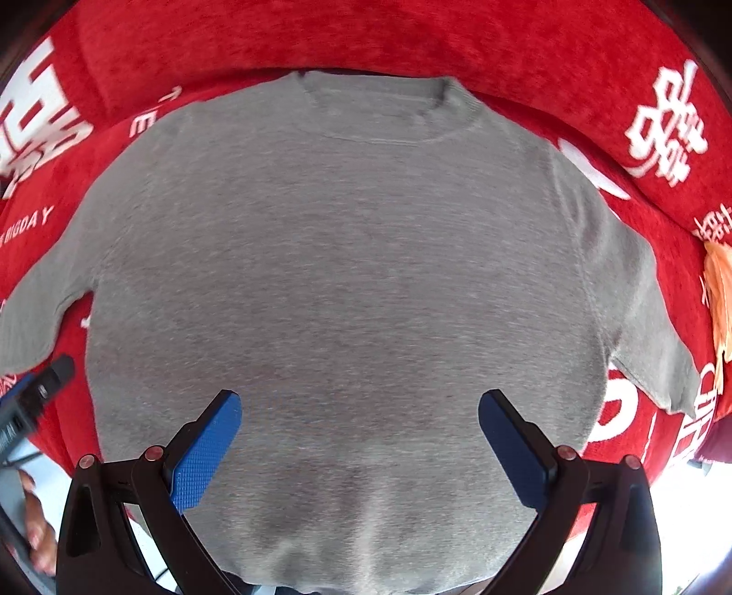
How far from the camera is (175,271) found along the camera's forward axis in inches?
8.74

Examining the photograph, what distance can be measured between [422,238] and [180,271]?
0.223 meters

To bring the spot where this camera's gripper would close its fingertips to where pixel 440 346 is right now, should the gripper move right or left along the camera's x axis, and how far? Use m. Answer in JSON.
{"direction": "right", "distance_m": 0.068}

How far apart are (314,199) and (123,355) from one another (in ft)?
0.851

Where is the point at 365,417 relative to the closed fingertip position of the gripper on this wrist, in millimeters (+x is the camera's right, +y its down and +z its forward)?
(3, 54, 102)

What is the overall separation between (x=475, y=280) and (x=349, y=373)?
0.137 m

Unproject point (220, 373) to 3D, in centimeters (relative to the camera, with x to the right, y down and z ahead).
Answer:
(-12.5, 5.5, 22.6)

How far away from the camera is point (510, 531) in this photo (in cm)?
21.8

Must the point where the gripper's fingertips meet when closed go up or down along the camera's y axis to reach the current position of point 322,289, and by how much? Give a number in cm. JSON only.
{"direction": "up", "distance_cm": 5.6}

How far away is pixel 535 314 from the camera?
0.791 feet

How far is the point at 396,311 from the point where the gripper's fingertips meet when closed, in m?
0.111

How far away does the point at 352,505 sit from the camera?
0.730ft

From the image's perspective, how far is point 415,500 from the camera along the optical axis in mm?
227

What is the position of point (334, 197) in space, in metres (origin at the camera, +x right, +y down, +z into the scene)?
(-0.023, -0.102, 0.235)

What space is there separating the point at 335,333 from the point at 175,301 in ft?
0.507

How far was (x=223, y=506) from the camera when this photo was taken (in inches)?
8.70

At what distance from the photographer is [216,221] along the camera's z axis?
0.737 feet

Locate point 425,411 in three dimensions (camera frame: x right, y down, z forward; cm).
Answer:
(5.7, 8.7, 23.3)

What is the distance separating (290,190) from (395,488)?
293mm

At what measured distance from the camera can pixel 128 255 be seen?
0.724ft

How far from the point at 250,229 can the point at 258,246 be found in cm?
1.9

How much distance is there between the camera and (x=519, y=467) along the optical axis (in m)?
0.067
